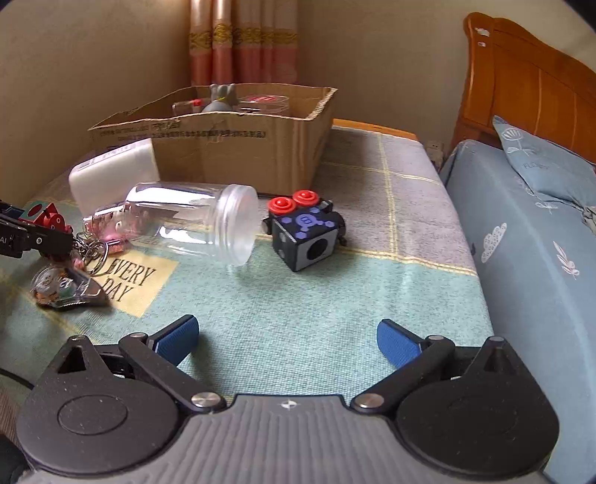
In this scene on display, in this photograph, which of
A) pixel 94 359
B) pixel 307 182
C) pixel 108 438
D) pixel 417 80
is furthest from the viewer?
pixel 417 80

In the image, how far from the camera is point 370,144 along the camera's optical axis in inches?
14.81

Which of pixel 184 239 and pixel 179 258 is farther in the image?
pixel 179 258

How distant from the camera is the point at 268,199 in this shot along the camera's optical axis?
0.25 meters

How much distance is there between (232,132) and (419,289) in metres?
0.19

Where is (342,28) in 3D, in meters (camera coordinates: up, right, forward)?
(0.978, 0.223, 0.878)

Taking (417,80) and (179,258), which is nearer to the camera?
(179,258)

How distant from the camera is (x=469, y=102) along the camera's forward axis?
0.80m

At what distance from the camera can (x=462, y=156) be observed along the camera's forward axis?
86.6 cm

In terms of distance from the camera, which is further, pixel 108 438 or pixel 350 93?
pixel 350 93

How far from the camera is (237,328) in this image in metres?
0.15

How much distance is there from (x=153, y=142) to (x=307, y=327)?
21.9 centimetres

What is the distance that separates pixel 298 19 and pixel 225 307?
4.219 feet

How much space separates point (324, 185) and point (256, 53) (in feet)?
1.99

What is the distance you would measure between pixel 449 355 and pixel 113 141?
1.070 ft

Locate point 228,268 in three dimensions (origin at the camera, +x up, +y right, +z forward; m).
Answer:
(-0.009, -0.043, 0.187)

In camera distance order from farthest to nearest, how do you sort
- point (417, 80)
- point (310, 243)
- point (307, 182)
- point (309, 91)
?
point (417, 80)
point (309, 91)
point (307, 182)
point (310, 243)

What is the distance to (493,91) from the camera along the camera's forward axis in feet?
2.39

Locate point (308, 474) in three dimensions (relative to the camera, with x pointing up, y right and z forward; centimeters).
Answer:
(-3.7, 0.3, 3.6)

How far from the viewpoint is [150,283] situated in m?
0.17

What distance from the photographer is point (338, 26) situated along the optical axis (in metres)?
0.88

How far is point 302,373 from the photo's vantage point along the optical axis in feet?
0.44

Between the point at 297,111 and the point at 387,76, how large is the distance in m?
0.90
